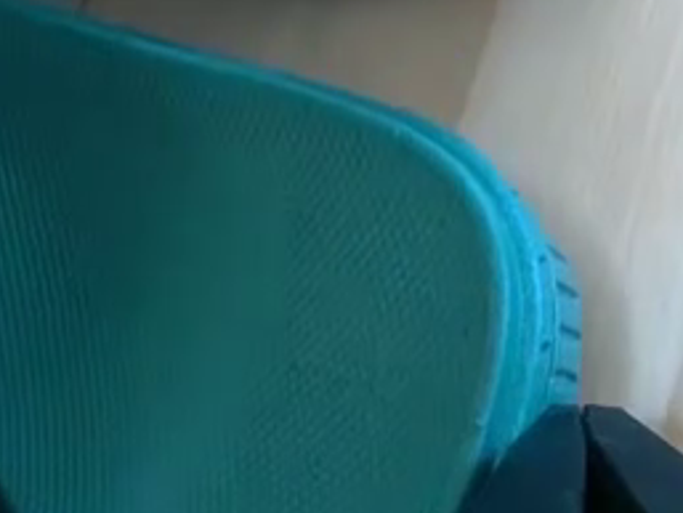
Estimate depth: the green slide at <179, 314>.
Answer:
144 millimeters.
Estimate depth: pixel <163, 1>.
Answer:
183 millimeters.
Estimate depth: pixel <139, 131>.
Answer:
148 millimeters.
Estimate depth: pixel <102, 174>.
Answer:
151 millimeters.
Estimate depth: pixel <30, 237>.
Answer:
158 millimeters.
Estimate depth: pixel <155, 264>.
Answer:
146 millimeters.
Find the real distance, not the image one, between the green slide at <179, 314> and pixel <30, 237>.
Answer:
33 millimeters.
